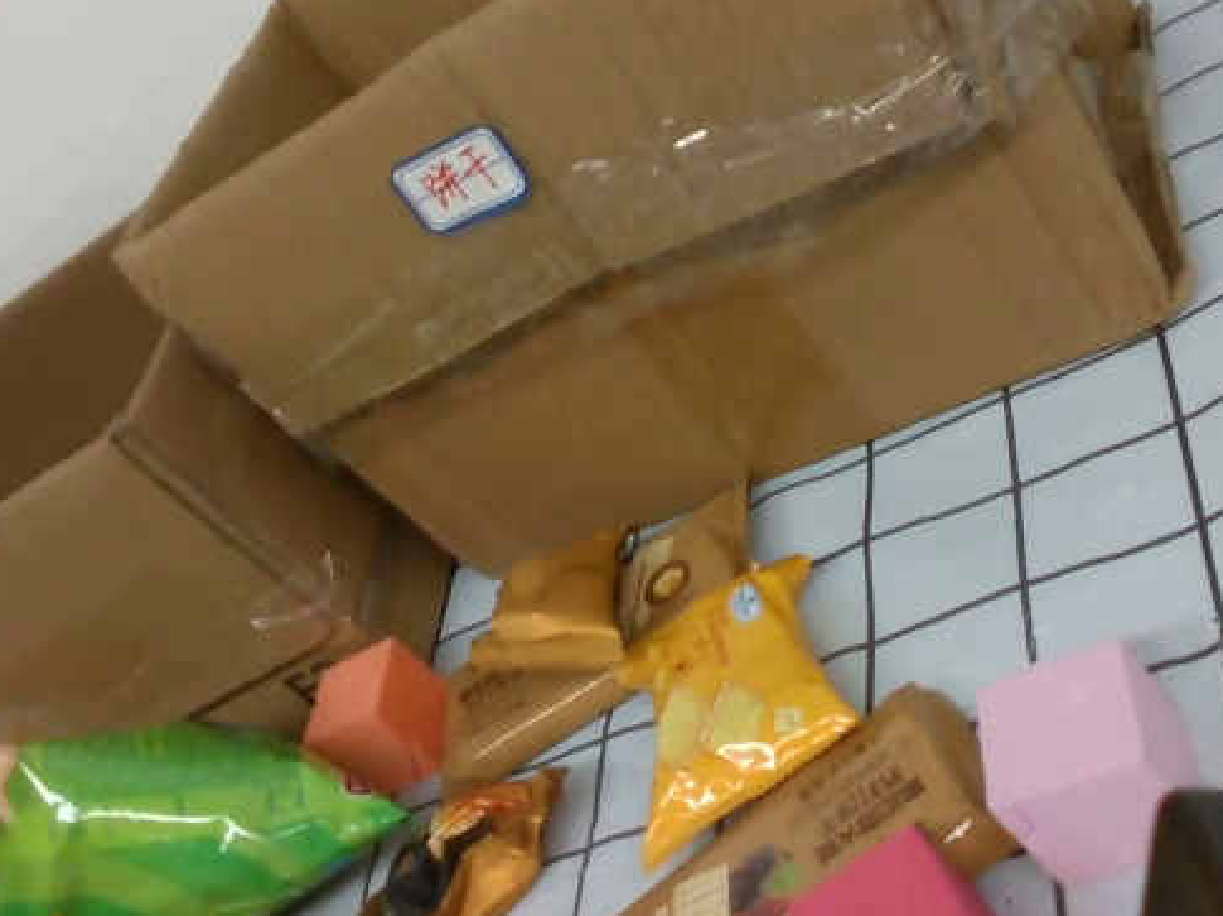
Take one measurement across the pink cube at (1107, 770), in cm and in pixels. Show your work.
Actual size ≈ 5.0 cm
Opposite edges: (1082, 650), (1129, 869)
Size in pixels = sqrt((1129 - 1082)^2 + (869 - 650)^2) = 224 px
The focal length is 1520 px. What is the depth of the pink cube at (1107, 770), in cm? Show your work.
Distance from the camera = focal length * actual size / size in pixels = 1520 * 5.0 / 224 = 33.9 cm
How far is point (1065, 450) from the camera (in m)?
0.446
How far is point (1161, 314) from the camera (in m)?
0.449
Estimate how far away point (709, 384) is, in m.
0.486
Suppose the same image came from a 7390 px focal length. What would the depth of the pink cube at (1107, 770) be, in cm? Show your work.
Distance from the camera = focal length * actual size / size in pixels = 7390 * 5.0 / 224 = 165.0 cm
